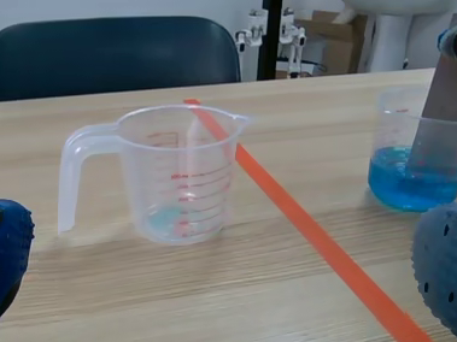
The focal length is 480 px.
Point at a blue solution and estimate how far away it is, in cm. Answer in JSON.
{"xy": [419, 190], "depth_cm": 39.0}
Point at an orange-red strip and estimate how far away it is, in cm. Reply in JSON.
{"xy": [410, 336], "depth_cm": 28.3}
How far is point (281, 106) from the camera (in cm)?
65.2
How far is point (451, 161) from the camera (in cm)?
37.1
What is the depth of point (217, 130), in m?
0.367
